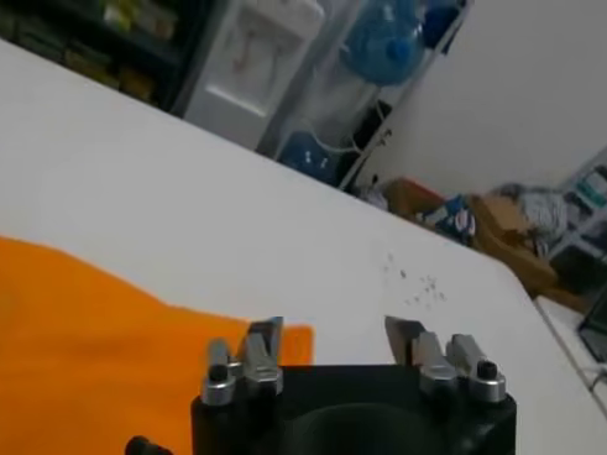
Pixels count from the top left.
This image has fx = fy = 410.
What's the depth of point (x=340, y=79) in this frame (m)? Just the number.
1.86
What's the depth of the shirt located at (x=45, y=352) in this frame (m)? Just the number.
0.26
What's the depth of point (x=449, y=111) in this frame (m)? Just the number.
1.99
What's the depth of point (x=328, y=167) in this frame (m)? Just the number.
1.83
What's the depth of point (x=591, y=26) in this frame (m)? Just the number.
1.78
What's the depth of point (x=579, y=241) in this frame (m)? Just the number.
2.14
